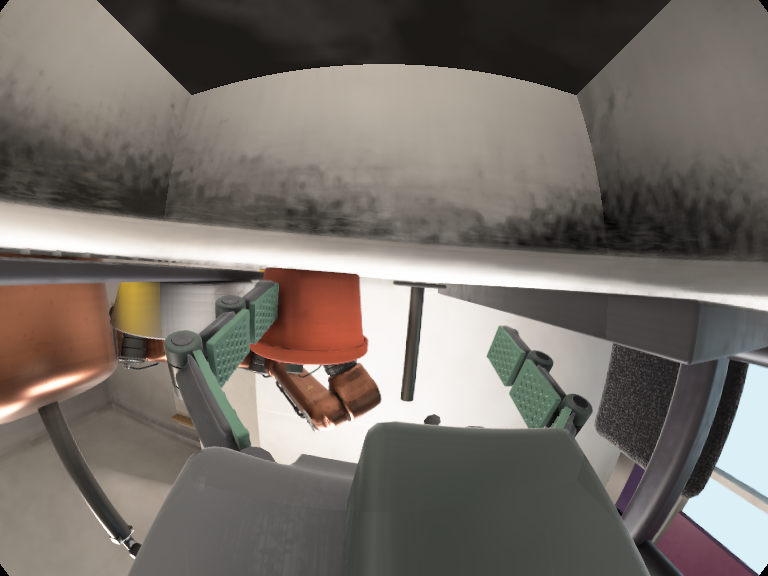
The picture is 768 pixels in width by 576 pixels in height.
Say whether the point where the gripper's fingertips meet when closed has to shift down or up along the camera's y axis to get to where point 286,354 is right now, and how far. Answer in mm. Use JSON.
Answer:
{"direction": "down", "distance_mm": 19}

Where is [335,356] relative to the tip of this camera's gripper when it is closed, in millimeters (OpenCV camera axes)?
(-33, 21, 0)

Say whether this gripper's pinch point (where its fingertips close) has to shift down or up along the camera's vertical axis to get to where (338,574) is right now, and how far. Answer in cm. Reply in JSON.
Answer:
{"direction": "down", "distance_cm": 1.8}

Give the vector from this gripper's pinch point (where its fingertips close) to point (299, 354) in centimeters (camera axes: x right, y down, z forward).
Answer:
(-5.4, 1.8, -0.9)

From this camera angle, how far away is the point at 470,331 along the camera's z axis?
1104 millimetres

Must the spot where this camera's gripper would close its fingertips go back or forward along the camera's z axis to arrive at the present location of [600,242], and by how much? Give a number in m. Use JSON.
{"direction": "forward", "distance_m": 0.043}

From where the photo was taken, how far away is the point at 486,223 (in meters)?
0.220

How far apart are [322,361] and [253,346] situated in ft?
0.164

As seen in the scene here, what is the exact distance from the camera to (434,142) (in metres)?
0.096

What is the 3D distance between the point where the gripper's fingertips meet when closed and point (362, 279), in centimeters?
93.7

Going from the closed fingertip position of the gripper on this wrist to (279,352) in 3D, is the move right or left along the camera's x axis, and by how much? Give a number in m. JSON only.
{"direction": "left", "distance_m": 0.067}

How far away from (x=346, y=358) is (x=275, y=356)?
1.77 inches

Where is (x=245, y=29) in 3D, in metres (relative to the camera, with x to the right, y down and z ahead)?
(-0.030, -0.056, 0.039)

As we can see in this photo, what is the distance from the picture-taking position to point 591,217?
0.492 ft

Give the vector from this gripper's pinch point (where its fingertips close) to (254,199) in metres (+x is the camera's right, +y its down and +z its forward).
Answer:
(-0.100, -0.088, 0.020)

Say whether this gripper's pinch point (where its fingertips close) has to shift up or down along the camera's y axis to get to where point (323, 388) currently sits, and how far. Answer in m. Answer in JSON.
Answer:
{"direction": "down", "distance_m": 0.164}

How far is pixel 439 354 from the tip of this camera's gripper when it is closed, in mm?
993

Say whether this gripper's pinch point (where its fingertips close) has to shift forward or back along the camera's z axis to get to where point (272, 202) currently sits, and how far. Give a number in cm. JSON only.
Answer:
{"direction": "forward", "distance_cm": 3.0}

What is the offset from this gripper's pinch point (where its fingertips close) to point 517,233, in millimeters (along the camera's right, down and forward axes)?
(121, -72, 70)

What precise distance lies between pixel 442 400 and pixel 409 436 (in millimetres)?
1200
